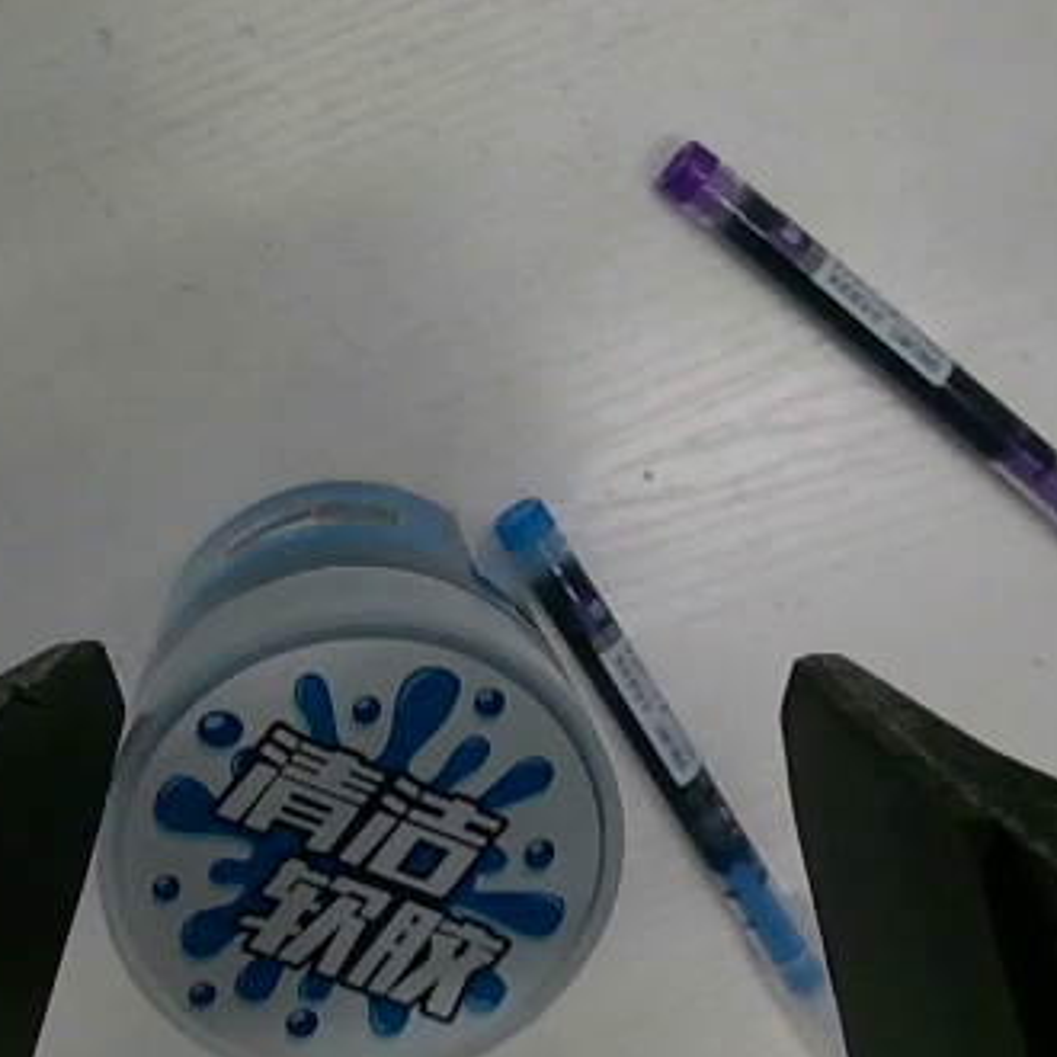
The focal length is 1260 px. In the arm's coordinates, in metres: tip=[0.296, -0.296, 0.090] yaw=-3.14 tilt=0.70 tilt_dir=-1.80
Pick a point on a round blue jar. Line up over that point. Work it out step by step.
Round blue jar: at (363, 831)
Going straight down, the gripper lands at: (444, 674)
Offset right in the image ~ -0.010 m
Offset up in the image ~ -0.020 m
Image right, in the arm's axes = (cos(yaw), sin(yaw)) = (cos(-3.14), sin(-3.14)) = (-1.000, -0.002)
Image up, in the arm's axes = (-sin(yaw), cos(yaw)) = (0.002, -1.000)
Move = offset right * image right + offset up * image up = -0.010 * (-1.000, -0.002) + (-0.020) * (0.002, -1.000) = (0.010, 0.020) m
Target = tip + move = (0.296, -0.296) + (0.010, 0.020) = (0.306, -0.276) m
Length of the move = sqrt(0.010**2 + 0.020**2) = 0.022 m
Already lined up (within 0.02 m)? 0.022 >= 0.02, so no
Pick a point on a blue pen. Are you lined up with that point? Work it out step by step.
Blue pen: at (655, 741)
Going straight down, the gripper lands at: (444, 674)
Offset right in the image ~ 0.048 m
Offset up in the image ~ -0.036 m
Image right, in the arm's axes = (cos(yaw), sin(yaw)) = (cos(-3.14), sin(-3.14)) = (-1.000, -0.002)
Image up, in the arm's axes = (-sin(yaw), cos(yaw)) = (0.002, -1.000)
Move = offset right * image right + offset up * image up = 0.048 * (-1.000, -0.002) + (-0.036) * (0.002, -1.000) = (-0.048, 0.036) m
Target = tip + move = (0.296, -0.296) + (-0.048, 0.036) = (0.248, -0.260) m
Length of the move = sqrt((-0.048)**2 + 0.036**2) = 0.060 m
Lined up (within 0.02 m)? 0.060 >= 0.02, so no
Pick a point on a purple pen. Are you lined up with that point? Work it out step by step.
Purple pen: at (949, 389)
Going straight down, the gripper lands at: (444, 674)
Offset right in the image ~ 0.099 m
Offset up in the image ~ 0.028 m
Image right, in the arm's axes = (cos(yaw), sin(yaw)) = (cos(-3.14), sin(-3.14)) = (-1.000, -0.002)
Image up, in the arm's axes = (-sin(yaw), cos(yaw)) = (0.002, -1.000)
Move = offset right * image right + offset up * image up = 0.099 * (-1.000, -0.002) + 0.028 * (0.002, -1.000) = (-0.099, -0.028) m
Target = tip + move = (0.296, -0.296) + (-0.099, -0.028) = (0.197, -0.324) m
Length of the move = sqrt((-0.099)**2 + (-0.028)**2) = 0.103 m
Lined up (within 0.02 m)? 0.103 >= 0.02, so no
